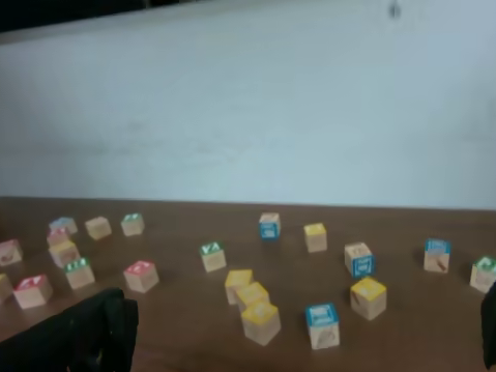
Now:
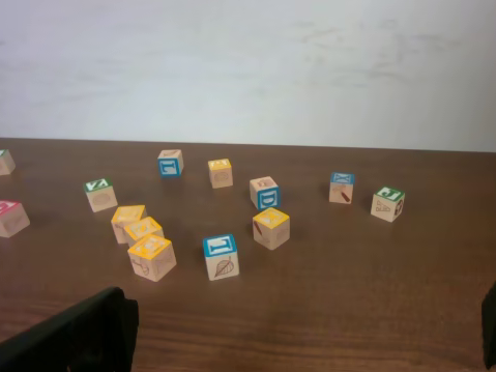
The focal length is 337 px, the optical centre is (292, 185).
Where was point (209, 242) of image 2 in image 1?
[312, 312]
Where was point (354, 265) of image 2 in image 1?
[456, 344]
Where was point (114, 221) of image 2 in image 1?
[227, 284]
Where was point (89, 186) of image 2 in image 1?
[204, 249]
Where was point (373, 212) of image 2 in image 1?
[472, 284]
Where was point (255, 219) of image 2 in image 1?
[353, 289]
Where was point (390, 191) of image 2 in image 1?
[491, 262]
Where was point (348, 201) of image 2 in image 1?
[444, 270]
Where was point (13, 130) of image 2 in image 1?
[142, 193]
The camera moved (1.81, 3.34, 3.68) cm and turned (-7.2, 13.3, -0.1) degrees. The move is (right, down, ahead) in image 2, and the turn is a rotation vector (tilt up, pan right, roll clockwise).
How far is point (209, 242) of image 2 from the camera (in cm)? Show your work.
Same point in image 1: (312, 312)
Lens distortion: small
With the camera's turn undone = (312, 312) rotated by (7.2, -13.3, 0.1) degrees = (234, 267)
Parallax in x = 234 - 209 = 25 px
Pixels from centre = 234 - 292 = -58 px
Depth = (focal length * move right - pixels from centre * move ahead) / parallax = (337 * 1.81 - (-58) * 3.68) / 25 = (609.97 - (-213.44)) / 25 = 823.41 / 25 = 32.9 cm
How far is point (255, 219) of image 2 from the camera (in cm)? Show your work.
Same point in image 1: (353, 289)
Lens distortion: small
With the camera's turn undone = (353, 289) rotated by (7.2, -13.3, 0.1) degrees = (273, 243)
Parallax in y = 243 - 219 = 24 px
Pixels from centre = 243 - 185 = 58 px
Depth = (focal length * move down - pixels from centre * move ahead) / parallax = (337 * 3.34 - 58 * 3.68) / 24 = (1125.58 - 213.44) / 24 = 912.14 / 24 = 38.0 cm
